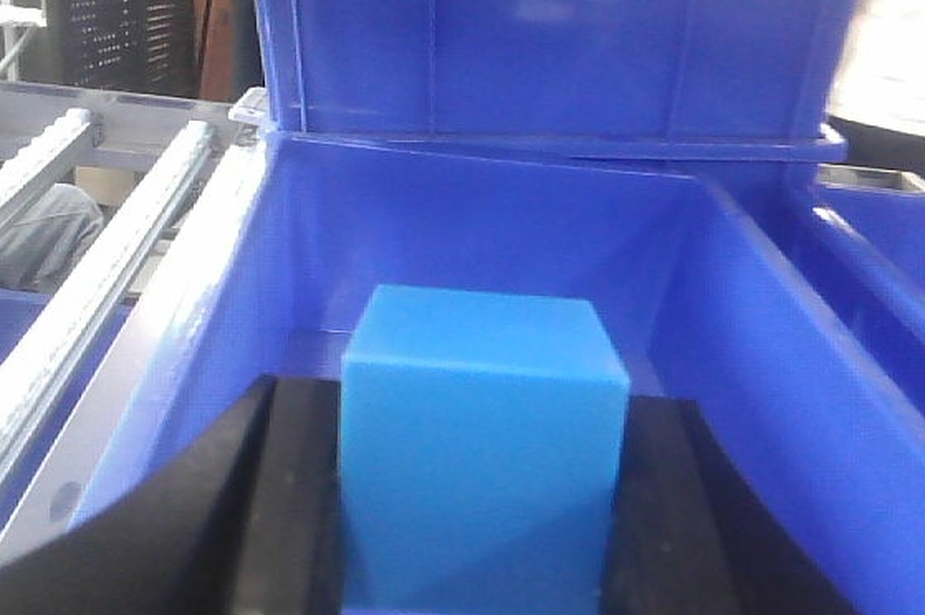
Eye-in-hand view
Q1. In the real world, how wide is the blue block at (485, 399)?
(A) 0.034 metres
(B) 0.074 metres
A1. A

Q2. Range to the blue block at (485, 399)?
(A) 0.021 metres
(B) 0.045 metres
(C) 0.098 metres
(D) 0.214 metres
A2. C

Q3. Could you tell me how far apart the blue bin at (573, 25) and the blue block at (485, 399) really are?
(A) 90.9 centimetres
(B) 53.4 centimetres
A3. B

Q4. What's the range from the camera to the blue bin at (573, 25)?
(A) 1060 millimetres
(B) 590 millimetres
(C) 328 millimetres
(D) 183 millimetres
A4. B

